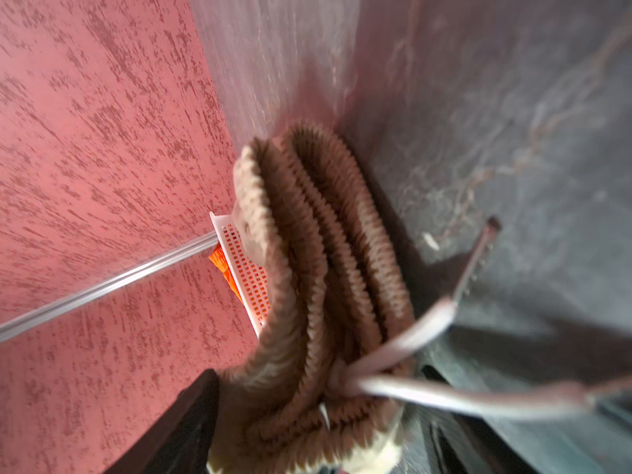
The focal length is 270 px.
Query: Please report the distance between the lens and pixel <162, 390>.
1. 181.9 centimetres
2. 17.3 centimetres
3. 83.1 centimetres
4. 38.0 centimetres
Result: 3.
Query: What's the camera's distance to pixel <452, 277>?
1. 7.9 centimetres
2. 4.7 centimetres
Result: 1.
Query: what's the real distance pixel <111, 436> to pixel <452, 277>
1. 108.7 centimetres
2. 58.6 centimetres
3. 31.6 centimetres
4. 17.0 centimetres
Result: 1.
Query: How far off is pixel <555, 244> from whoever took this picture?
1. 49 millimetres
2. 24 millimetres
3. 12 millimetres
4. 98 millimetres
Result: 1.
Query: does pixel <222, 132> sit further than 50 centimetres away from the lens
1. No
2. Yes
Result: 2.
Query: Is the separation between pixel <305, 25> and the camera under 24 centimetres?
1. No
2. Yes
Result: 2.
